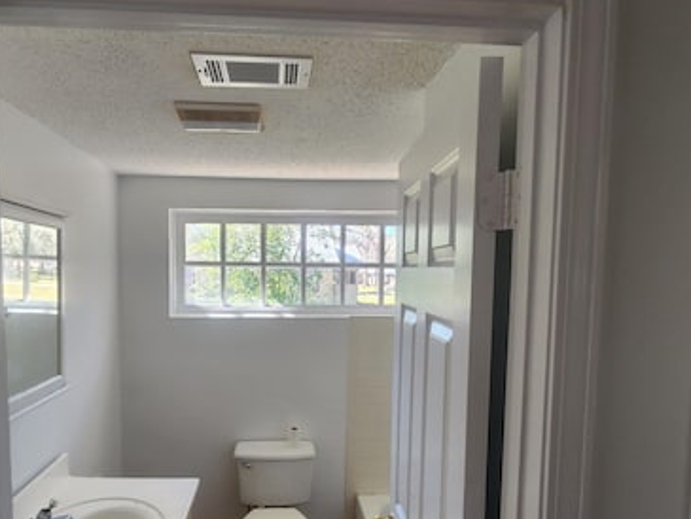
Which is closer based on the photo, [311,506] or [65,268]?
[65,268]

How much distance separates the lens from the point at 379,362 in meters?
2.86

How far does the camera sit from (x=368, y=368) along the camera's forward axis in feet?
9.38

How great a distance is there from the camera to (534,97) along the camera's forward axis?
72 cm

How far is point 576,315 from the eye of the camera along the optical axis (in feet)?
2.16

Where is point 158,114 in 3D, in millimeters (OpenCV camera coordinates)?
(-633, -472, 1647)

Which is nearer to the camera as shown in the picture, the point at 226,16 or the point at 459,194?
the point at 226,16

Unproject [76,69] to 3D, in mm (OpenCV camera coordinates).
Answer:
(-699, -482, 1266)

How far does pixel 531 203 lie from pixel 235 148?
5.38ft

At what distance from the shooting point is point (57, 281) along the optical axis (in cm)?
187

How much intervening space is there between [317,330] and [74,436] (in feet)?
4.52

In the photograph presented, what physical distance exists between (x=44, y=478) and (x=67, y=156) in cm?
127

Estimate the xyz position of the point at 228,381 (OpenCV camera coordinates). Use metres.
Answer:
(-0.69, 0.72, 2.74)

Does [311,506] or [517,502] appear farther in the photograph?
[311,506]

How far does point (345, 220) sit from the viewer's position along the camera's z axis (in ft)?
9.74

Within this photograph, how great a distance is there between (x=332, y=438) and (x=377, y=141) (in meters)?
1.73

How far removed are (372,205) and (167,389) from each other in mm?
1589

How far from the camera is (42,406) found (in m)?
1.65

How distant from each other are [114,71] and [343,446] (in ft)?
7.54

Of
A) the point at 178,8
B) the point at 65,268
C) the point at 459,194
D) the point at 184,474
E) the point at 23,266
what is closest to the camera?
the point at 178,8

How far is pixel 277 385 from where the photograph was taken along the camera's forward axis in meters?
2.78

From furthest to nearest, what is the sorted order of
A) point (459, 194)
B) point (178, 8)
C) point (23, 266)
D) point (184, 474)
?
1. point (184, 474)
2. point (23, 266)
3. point (459, 194)
4. point (178, 8)

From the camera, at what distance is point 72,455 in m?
1.90
